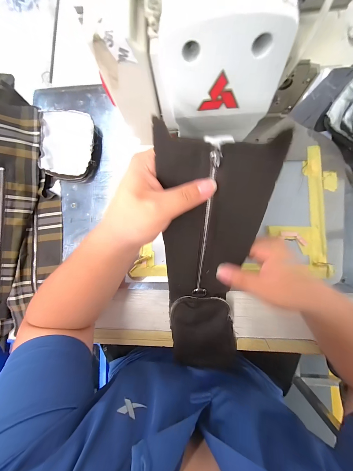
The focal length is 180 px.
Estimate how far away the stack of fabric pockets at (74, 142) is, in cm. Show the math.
Edge pixels: (71, 110), (71, 182)
Physical size ≈ 15.3 cm
Size in the image = 182 - 110 = 72 px
Depth = focal length × physical size / size in the image = 180 × 15.3 / 72 = 38.2 cm
